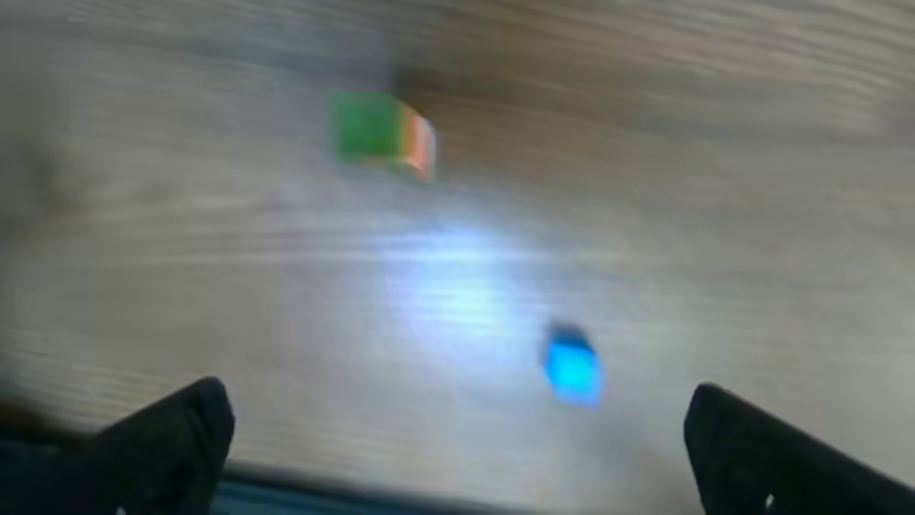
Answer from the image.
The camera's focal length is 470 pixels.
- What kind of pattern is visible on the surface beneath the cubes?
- The surface has a streaked pattern resembling wood grain.
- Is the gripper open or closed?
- The gripper is open, with its two fingers spread apart.
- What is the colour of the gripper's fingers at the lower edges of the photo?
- The gripper's fingers are black.
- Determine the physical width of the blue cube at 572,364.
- Approx. 39 millimeters.
